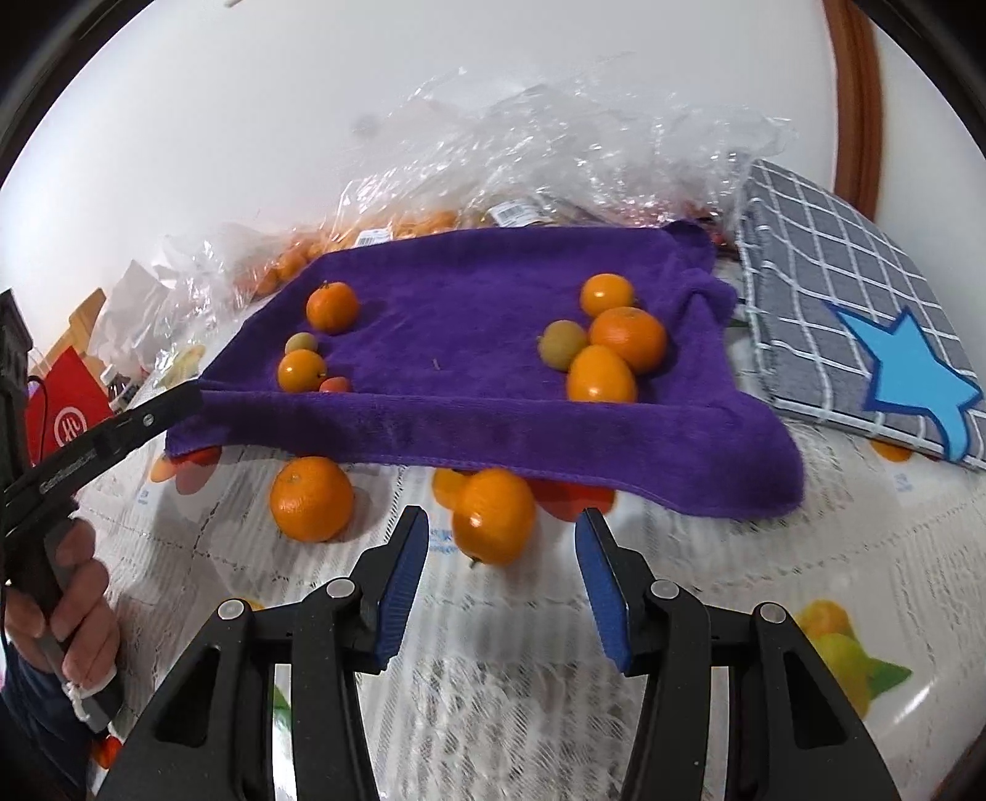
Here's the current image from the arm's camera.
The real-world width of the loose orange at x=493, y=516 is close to 0.03 meters.
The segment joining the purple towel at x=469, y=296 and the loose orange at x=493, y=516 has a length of 0.20 meters.
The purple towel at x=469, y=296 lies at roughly 0.28 meters from the camera.
